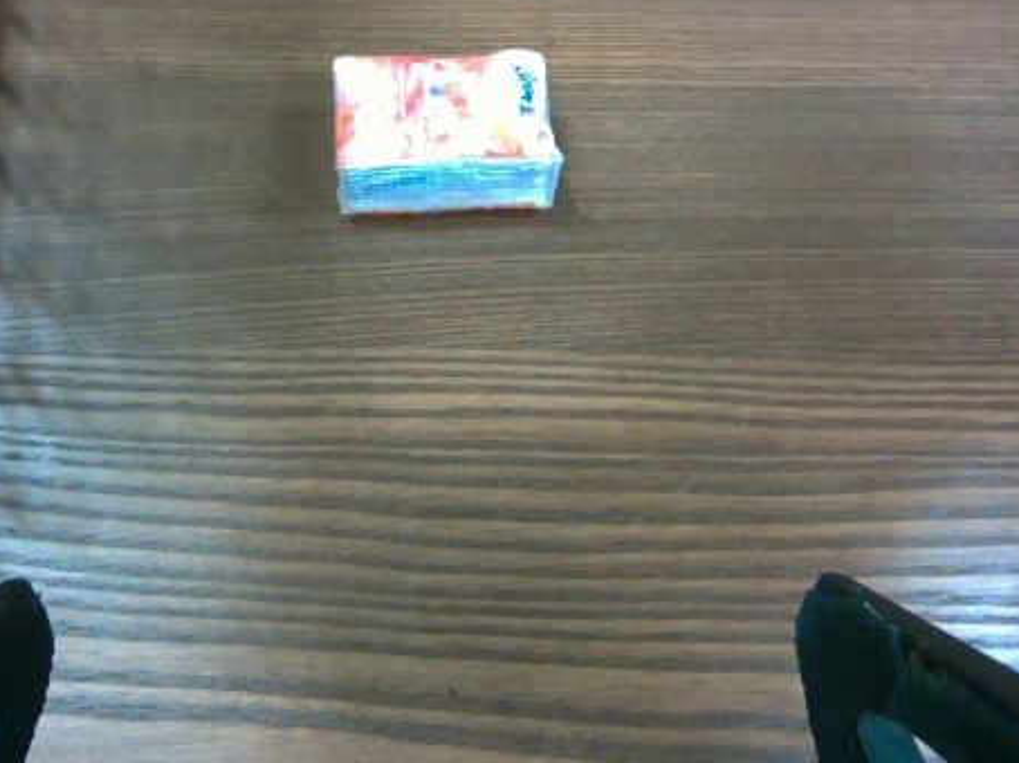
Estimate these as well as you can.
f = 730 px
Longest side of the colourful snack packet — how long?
Approximately 6.9 centimeters.
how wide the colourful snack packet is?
Just about 4.9 centimeters.
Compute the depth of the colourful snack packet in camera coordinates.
The depth is 23.7 centimeters.
